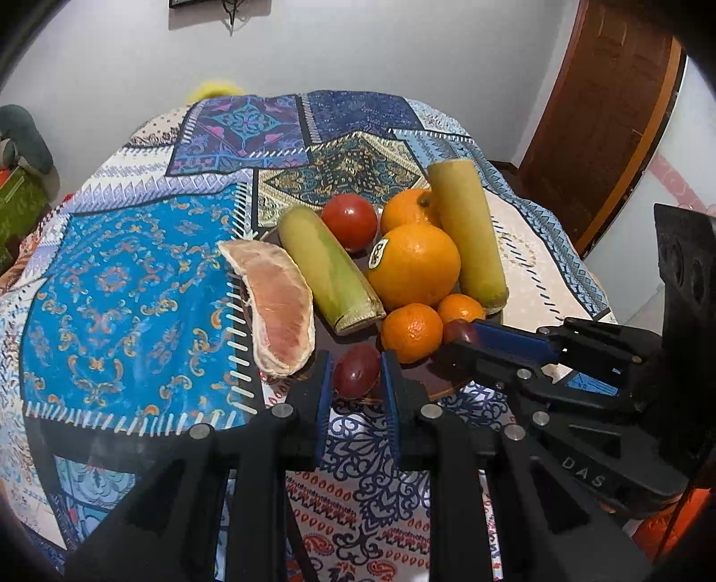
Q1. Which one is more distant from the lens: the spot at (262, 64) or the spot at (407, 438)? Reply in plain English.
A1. The spot at (262, 64) lies farther out.

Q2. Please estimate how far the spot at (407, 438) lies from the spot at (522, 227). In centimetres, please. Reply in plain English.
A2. I get 32.4 centimetres.

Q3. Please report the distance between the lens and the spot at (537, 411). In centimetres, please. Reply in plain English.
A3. Its depth is about 8.0 centimetres.

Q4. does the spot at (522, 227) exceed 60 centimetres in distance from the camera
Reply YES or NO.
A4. NO

